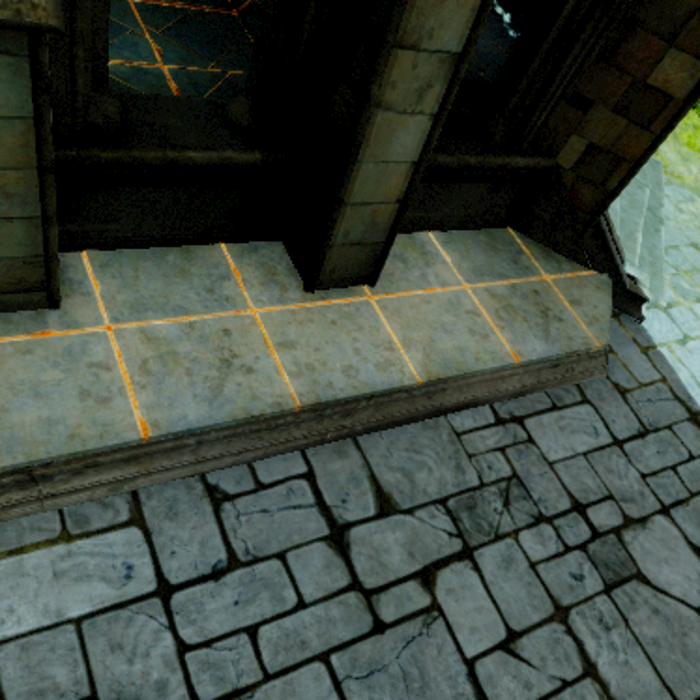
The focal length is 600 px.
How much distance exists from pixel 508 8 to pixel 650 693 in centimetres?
925

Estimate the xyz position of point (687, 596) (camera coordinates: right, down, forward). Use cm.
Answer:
(275, 203, 486)

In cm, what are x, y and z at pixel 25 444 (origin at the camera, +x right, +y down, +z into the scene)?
(-195, 57, 344)

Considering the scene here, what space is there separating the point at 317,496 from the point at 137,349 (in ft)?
5.42

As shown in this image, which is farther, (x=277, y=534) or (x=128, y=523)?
(x=277, y=534)

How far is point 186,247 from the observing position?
16.3 ft

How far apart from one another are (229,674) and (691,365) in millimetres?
6102

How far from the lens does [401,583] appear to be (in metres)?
4.04

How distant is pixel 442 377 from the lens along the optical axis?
16.6 ft

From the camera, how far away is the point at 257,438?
428 cm

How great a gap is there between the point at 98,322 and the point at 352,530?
7.64 feet

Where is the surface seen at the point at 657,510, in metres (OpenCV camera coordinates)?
(2.73, 1.45, 5.37)

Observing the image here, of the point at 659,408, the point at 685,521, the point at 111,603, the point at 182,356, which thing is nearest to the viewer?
the point at 111,603

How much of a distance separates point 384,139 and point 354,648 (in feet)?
11.3

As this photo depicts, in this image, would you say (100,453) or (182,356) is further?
(182,356)

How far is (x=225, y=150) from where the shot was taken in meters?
4.47

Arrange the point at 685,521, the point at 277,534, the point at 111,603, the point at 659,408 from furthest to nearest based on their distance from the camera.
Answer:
the point at 659,408 > the point at 685,521 > the point at 277,534 > the point at 111,603

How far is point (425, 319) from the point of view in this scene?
5444mm

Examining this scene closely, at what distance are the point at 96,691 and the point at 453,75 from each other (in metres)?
4.40

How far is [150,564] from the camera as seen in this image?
11.6 feet

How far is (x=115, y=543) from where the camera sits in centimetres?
353

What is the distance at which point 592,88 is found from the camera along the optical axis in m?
5.89

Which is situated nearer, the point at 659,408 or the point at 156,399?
the point at 156,399
